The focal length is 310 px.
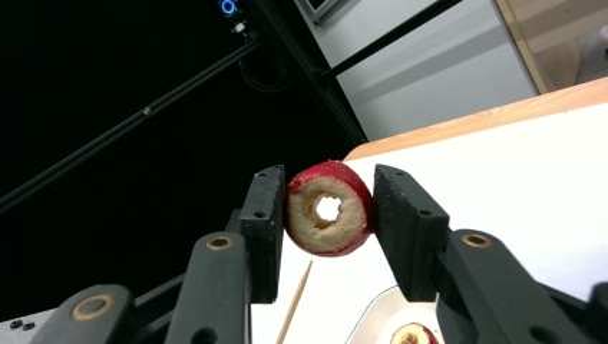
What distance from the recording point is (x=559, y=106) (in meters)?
0.346

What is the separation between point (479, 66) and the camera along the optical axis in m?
1.319

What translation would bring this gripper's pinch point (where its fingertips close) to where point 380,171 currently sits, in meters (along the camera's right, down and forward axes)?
(0.016, -0.007, -0.013)

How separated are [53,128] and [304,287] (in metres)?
1.178

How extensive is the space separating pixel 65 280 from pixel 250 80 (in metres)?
1.073

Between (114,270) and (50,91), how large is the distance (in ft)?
2.224

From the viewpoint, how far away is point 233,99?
1.443 m

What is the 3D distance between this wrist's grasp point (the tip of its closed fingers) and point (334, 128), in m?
1.521

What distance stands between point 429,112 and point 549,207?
1.458 m

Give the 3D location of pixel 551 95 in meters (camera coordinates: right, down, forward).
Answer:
(0.309, -0.095, 0.385)

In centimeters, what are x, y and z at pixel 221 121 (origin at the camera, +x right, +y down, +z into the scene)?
(-36.9, -22.8, 140.5)

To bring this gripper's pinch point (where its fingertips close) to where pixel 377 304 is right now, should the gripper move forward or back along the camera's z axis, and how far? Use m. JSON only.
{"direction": "forward", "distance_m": 0.126}

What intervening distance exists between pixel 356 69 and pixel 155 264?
1.367 meters

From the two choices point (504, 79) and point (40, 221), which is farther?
point (504, 79)

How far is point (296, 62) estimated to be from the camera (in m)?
1.475

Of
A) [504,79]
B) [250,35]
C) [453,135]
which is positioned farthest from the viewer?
[250,35]

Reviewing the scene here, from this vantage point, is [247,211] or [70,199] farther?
[70,199]

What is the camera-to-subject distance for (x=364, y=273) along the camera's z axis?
0.304 m

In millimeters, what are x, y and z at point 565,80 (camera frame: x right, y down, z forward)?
(1129, -390, 1331)

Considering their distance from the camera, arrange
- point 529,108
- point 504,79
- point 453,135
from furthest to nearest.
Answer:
point 504,79 → point 453,135 → point 529,108

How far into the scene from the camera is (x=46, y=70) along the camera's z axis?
3.548 ft

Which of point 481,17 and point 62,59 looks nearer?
point 62,59

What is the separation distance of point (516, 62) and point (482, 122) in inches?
41.59

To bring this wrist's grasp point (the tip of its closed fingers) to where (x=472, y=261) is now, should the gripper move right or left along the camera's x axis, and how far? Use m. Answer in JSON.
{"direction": "right", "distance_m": 0.023}

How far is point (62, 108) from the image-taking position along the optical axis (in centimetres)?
109.9

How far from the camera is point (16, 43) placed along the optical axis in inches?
41.10

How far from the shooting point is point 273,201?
0.081 m
